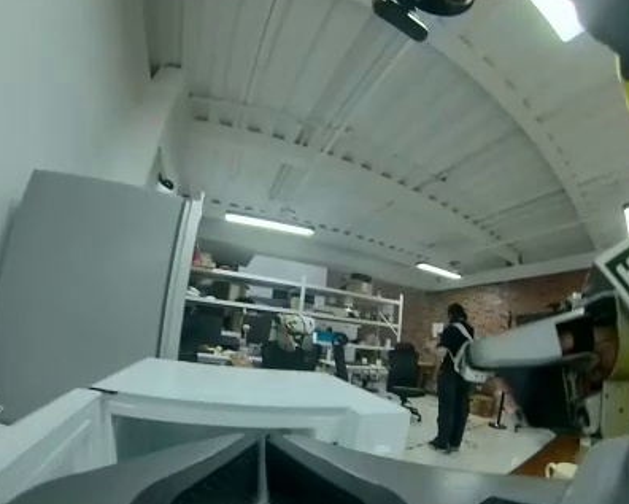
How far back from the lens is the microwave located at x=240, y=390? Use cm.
31.1 cm.

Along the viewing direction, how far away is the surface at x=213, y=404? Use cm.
23.7 cm.

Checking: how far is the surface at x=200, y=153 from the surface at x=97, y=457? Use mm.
2875 mm.

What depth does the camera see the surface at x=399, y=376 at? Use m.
3.254 m.

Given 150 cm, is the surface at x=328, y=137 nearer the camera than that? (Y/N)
N.

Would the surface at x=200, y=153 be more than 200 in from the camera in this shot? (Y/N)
N.

